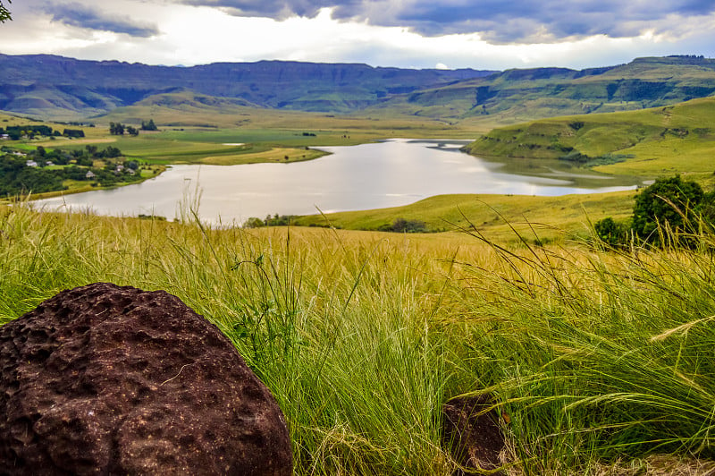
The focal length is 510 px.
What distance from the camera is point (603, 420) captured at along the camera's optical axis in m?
2.58

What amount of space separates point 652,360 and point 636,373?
7.0 inches

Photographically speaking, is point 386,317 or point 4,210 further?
point 4,210

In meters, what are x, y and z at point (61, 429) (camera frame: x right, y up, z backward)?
(-1.08, -0.70, -1.84)

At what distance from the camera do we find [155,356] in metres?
2.21

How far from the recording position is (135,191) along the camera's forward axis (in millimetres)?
78062

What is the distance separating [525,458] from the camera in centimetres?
242

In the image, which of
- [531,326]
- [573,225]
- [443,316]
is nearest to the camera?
[531,326]

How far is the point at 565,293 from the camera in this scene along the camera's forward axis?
325 cm

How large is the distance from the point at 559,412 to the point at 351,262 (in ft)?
11.1

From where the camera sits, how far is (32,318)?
8.09ft

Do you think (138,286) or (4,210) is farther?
(4,210)

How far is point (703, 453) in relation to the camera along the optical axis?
238 centimetres

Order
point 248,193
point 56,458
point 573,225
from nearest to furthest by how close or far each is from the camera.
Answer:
point 56,458 → point 573,225 → point 248,193

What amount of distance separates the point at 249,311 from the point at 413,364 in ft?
3.93

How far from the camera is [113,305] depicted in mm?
2473

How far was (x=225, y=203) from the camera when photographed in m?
67.6

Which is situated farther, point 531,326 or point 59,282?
point 59,282

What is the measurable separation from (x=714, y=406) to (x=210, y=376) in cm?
209

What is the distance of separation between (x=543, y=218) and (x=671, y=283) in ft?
183

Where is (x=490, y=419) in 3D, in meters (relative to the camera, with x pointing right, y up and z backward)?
(0.73, -1.00, -2.80)

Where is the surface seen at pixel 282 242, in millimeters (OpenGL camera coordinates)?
(-1096, -72, -7430)

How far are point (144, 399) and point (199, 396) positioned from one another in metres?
0.21
